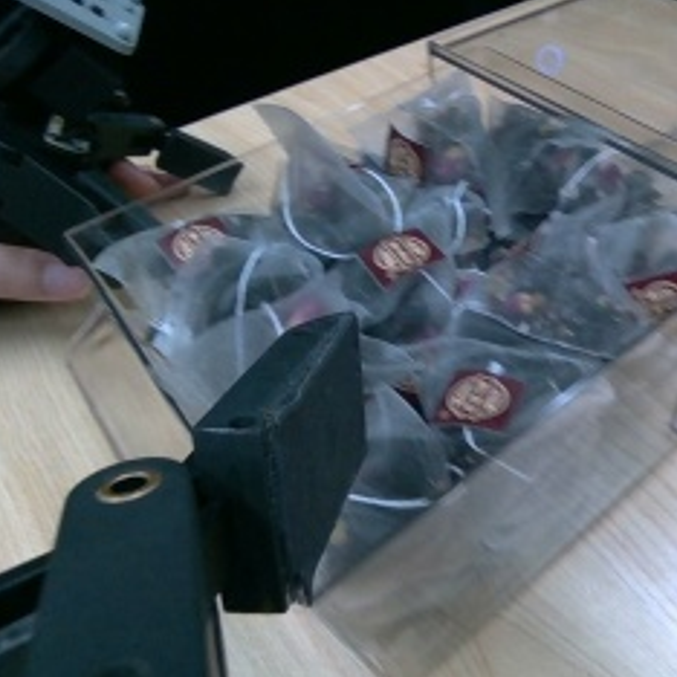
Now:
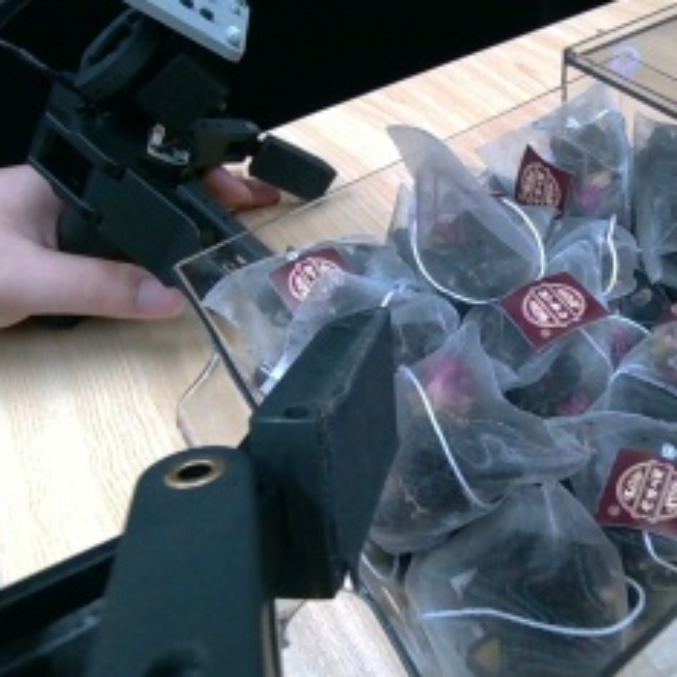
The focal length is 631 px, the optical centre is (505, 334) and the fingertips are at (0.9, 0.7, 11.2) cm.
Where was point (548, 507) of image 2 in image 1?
[384, 413]
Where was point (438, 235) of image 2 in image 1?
[307, 202]
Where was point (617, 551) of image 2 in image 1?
[443, 443]
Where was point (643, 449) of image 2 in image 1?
[474, 367]
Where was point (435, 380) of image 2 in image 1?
[294, 316]
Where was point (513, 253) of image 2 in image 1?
[373, 214]
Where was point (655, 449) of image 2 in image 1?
[483, 367]
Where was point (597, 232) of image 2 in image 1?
[446, 195]
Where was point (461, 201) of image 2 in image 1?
[329, 173]
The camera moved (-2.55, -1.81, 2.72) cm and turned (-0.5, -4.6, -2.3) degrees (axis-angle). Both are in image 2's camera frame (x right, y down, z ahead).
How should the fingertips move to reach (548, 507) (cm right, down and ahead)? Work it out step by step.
In image 1: (384, 413)
Lens distortion: small
Without the rotation = (384, 413) rotated by (0.5, 4.6, 2.3) degrees = (433, 403)
Parallax in x = 433 - 548 = -115 px
Pixels from centre = 433 - 505 = -72 px
Depth = (focal length · move right - pixels from centre · move ahead) / parallax = (631 · (-2.55) - (-72) · 2.72) / (-115) = (-1609.05 - (-195.84)) / (-115) = -1413.21 / (-115) = 12.3 cm
Right of the camera = (x - centre x) · depth / focal length = (548 - 505) · 12.3 / 631 = 0.8 cm
Down from the camera = (y - centre y) · depth / focal length = (507 - 334) · 12.3 / 631 = 3.4 cm
From the fingertips = (right, down, depth) - fingertips = (0.8, 3.4, 12.3) - (0.9, 0.7, 11.2) = (-0.1, 2.7, 1.1) cm
Would the fingertips close on that exact spot? no
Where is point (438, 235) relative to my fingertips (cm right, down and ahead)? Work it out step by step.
In image 1: (307, 202)
Lens distortion: small
Without the rotation = (307, 202) rotated by (0.5, 4.6, 2.3) degrees = (366, 192)
Parallax in x = 366 - 438 = -72 px
Pixels from centre = 366 - 505 = -139 px
Depth = (focal length · move right - pixels from centre · move ahead) / parallax = (631 · (-2.55) - (-139) · 2.72) / (-72) = (-1609.05 - (-378.08)) / (-72) = -1230.97 / (-72) = 17.1 cm
Right of the camera = (x - centre x) · depth / focal length = (438 - 505) · 17.1 / 631 = -1.8 cm
Down from the camera = (y - centre y) · depth / focal length = (235 - 334) · 17.1 / 631 = -2.7 cm
From the fingertips = (right, down, depth) - fingertips = (-1.8, -2.7, 17.1) - (0.9, 0.7, 11.2) = (-2.7, -3.4, 5.9) cm
Would the fingertips close on that exact spot? no
